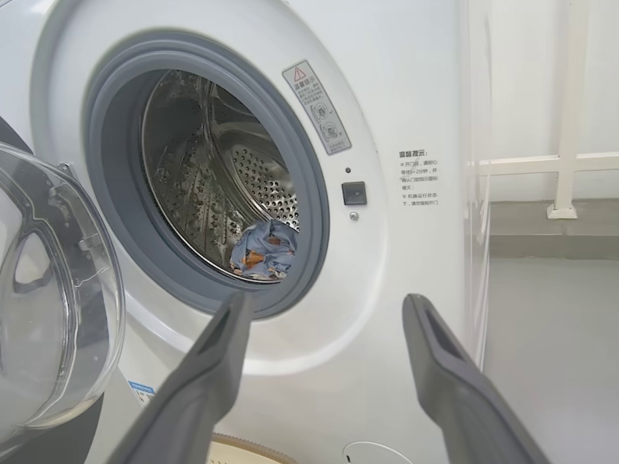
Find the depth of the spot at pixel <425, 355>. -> Approximately 3.1 inches.
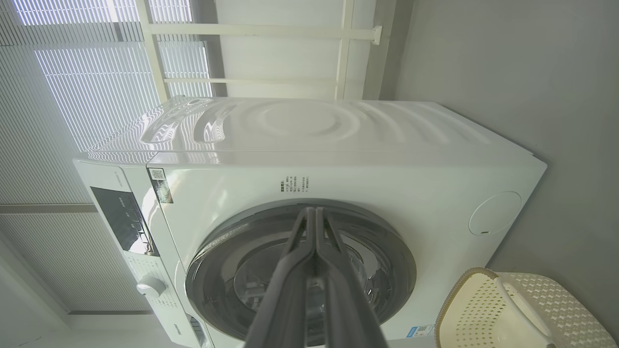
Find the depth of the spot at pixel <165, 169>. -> Approximately 14.6 inches.
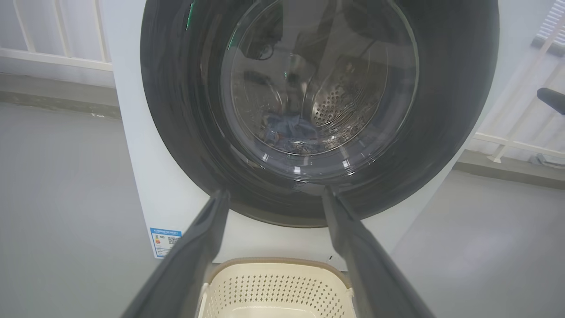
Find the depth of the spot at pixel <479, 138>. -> Approximately 53.9 inches.
